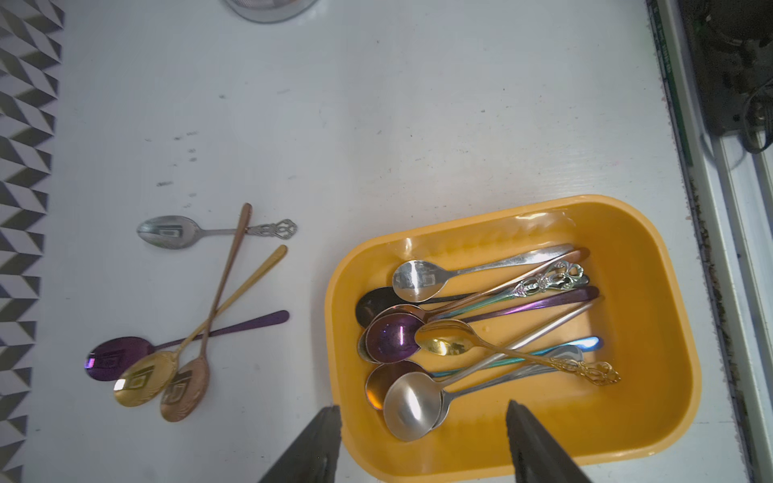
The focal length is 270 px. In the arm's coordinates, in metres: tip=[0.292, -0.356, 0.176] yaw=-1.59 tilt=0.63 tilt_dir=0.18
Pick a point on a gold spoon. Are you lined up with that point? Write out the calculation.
Gold spoon: at (447, 345)
Going straight down, the gripper lands at: (427, 343)
Error right in the picture ≈ 0.017 m
Error up in the picture ≈ -0.002 m
Picture right, in the arm's axes = (cos(yaw), sin(yaw)) = (cos(-1.59), sin(-1.59)) = (-0.019, -1.000)
Picture up, in the arm's axes = (-sin(yaw), cos(yaw)) = (1.000, -0.019)
Move = error right · picture right + error up · picture up = 0.017 · (-0.019, -1.000) + (-0.002) · (1.000, -0.019) = (-0.002, -0.017) m
Target = tip + move = (0.292, -0.356) + (-0.002, -0.017) = (0.290, -0.373) m
Distance to move = √((-0.002)² + (-0.017)²) = 0.017 m
Lined up (within 0.02 m)? 0.017 < 0.02, so yes
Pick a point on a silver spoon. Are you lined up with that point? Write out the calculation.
Silver spoon: at (167, 230)
Going straight down, the gripper lands at: (427, 343)
Error right in the picture ≈ -0.281 m
Error up in the picture ≈ 0.106 m
Picture right, in the arm's axes = (cos(yaw), sin(yaw)) = (cos(-1.59), sin(-1.59)) = (-0.019, -1.000)
Picture up, in the arm's axes = (-sin(yaw), cos(yaw)) = (1.000, -0.019)
Move = error right · picture right + error up · picture up = -0.281 · (-0.019, -1.000) + 0.106 · (1.000, -0.019) = (0.111, 0.279) m
Target = tip + move = (0.292, -0.356) + (0.111, 0.279) = (0.403, -0.077) m
Distance to move = √(0.111² + 0.279²) = 0.300 m
Lined up (within 0.02 m)? 0.300 ≥ 0.02, so no
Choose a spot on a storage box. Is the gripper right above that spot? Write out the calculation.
Storage box: at (653, 234)
Going straight down, the gripper lands at: (427, 343)
Error right in the picture ≈ 0.156 m
Error up in the picture ≈ 0.075 m
Picture right, in the arm's axes = (cos(yaw), sin(yaw)) = (cos(-1.59), sin(-1.59)) = (-0.019, -1.000)
Picture up, in the arm's axes = (-sin(yaw), cos(yaw)) = (1.000, -0.019)
Move = error right · picture right + error up · picture up = 0.156 · (-0.019, -1.000) + 0.075 · (1.000, -0.019) = (0.072, -0.157) m
Target = tip + move = (0.292, -0.356) + (0.072, -0.157) = (0.364, -0.513) m
Distance to move = √(0.072² + (-0.157)²) = 0.173 m
Lined up (within 0.02 m)? 0.173 ≥ 0.02, so no
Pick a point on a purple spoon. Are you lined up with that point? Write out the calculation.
Purple spoon: at (114, 358)
Going straight down, the gripper lands at: (427, 343)
Error right in the picture ≈ -0.325 m
Error up in the picture ≈ -0.018 m
Picture right, in the arm's axes = (cos(yaw), sin(yaw)) = (cos(-1.59), sin(-1.59)) = (-0.019, -1.000)
Picture up, in the arm's axes = (-sin(yaw), cos(yaw)) = (1.000, -0.019)
Move = error right · picture right + error up · picture up = -0.325 · (-0.019, -1.000) + (-0.018) · (1.000, -0.019) = (-0.012, 0.325) m
Target = tip + move = (0.292, -0.356) + (-0.012, 0.325) = (0.280, -0.031) m
Distance to move = √((-0.012)² + 0.325²) = 0.325 m
Lined up (within 0.02 m)? 0.325 ≥ 0.02, so no
